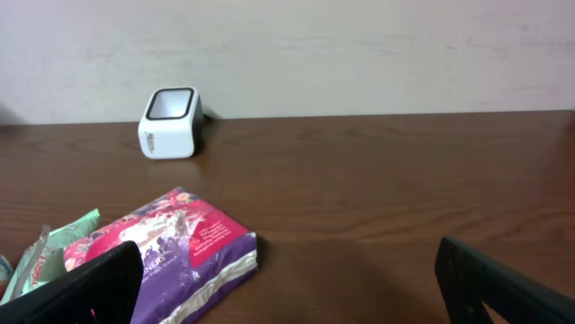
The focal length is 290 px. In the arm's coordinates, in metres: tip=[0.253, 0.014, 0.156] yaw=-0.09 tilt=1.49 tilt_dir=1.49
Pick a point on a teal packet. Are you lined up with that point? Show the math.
Teal packet: pixel (40, 268)
Where the gripper would land if it went straight down: below the image
Gap right in the image: about -0.217 m
Gap up in the image: about 0.103 m
Image right, in the arm's axes = (cos(yaw), sin(yaw)) = (cos(-0.09), sin(-0.09)) = (0.996, -0.090)
Image up, in the arm's axes = (-sin(yaw), cos(yaw)) = (0.090, 0.996)
Move = gap right * image right + gap up * image up = -0.217 * (0.996, -0.090) + 0.103 * (0.090, 0.996) = (-0.207, 0.122) m
Goal = tip + move = (0.253, 0.014) + (-0.207, 0.122) = (0.046, 0.136) m
Length of the move = sqrt((-0.207)^2 + 0.122^2) = 0.240 m
Lined up (within 0.02 m)? 0.240 >= 0.02, so no
